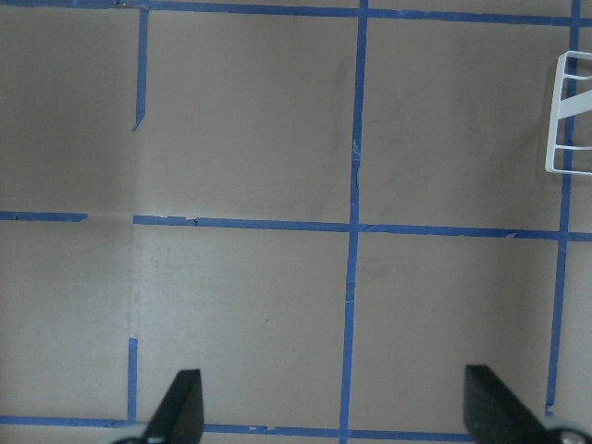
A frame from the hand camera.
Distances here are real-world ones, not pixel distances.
distance from the point at <564, 426> to the point at <493, 403> ... 488 mm
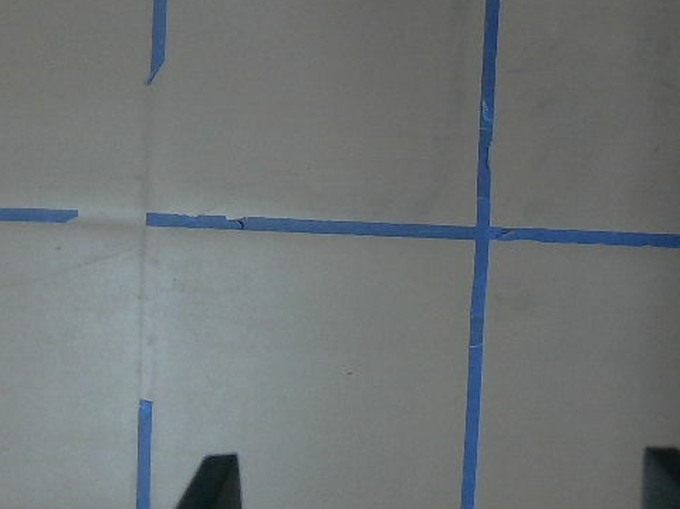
distance from the point at <251, 172> to the point at <521, 342> ... 236 mm
